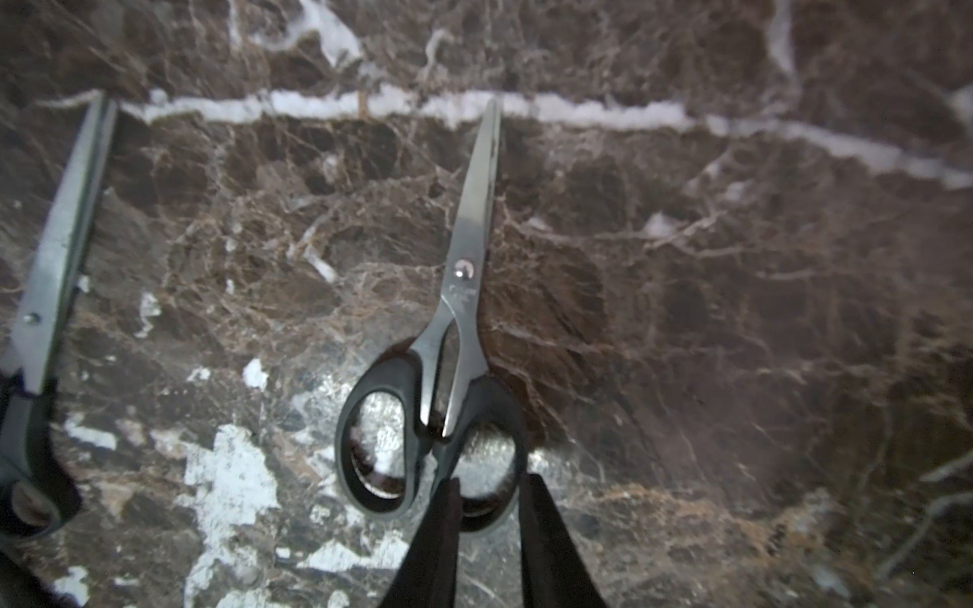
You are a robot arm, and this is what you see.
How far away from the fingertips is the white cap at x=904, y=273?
No white cap in view.
